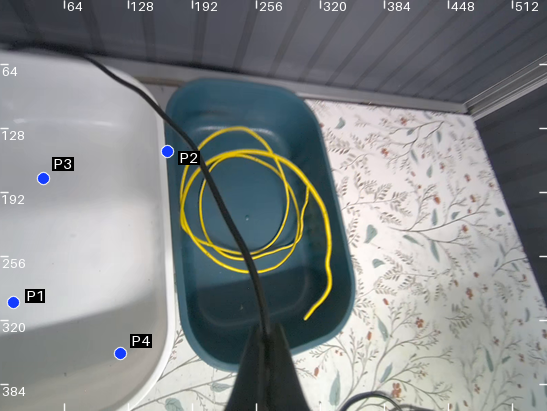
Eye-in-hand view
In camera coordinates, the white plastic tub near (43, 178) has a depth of 0.201 metres.
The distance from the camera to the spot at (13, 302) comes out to 0.175 metres.
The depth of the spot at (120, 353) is 0.195 metres.
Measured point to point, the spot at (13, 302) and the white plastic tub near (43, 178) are 0.098 metres apart.
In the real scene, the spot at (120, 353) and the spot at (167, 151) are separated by 0.169 metres, point to point.
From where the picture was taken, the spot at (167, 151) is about 0.190 metres away.
